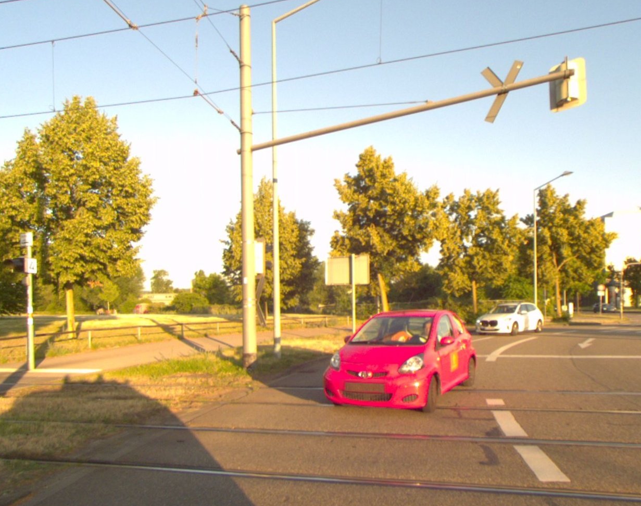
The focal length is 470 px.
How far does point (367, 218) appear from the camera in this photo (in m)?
23.6

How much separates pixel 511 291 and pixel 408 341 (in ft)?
155

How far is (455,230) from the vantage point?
29.7 meters

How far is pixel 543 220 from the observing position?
120 ft

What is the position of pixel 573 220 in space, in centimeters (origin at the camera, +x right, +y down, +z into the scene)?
(1842, -224, 3449)

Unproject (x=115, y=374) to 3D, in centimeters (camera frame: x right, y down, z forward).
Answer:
(-525, 314, 1206)

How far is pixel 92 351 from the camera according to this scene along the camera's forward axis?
16.6 meters

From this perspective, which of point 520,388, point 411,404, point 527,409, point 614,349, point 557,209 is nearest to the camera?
point 411,404

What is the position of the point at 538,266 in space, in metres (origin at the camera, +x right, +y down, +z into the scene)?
(18.57, 1.23, 39.99)

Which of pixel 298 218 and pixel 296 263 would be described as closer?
pixel 296 263

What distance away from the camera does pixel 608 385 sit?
28.5 feet

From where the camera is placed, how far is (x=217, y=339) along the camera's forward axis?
21.2 m

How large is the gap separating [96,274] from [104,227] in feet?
8.95

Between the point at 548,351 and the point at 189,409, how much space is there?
12099mm

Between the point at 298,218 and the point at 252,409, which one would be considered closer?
the point at 252,409

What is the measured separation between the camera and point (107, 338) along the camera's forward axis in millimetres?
21073

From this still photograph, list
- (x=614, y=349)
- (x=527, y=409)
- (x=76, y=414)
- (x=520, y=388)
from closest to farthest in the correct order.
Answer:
(x=527, y=409) < (x=76, y=414) < (x=520, y=388) < (x=614, y=349)

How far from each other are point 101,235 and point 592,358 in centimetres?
1914

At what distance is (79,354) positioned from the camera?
1606cm

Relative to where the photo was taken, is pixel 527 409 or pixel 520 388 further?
pixel 520 388

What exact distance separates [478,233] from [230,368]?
22201 millimetres

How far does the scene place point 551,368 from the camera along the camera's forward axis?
1113 cm

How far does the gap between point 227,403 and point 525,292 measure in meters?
49.3
